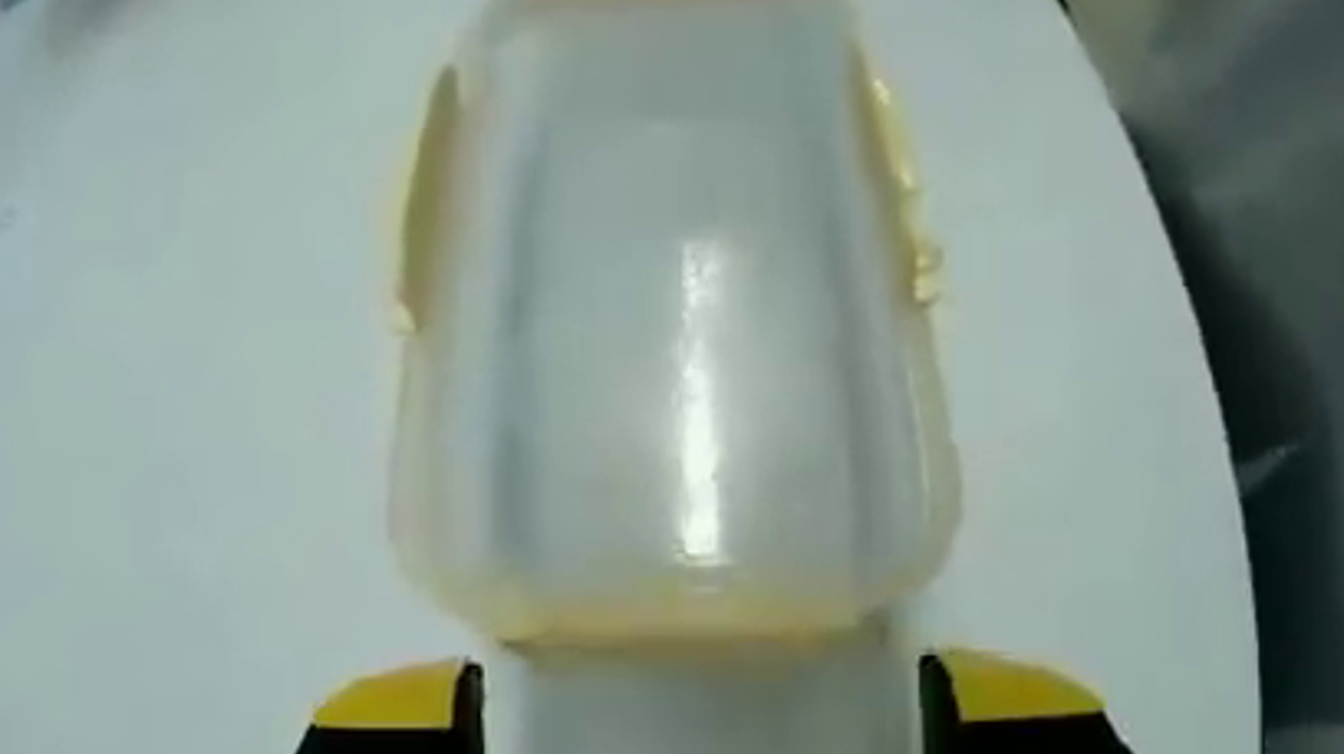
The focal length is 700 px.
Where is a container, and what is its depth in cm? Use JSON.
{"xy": [673, 436], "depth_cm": 20.2}
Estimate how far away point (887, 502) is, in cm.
19.3
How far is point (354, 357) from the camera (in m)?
0.218
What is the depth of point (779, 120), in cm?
25.1
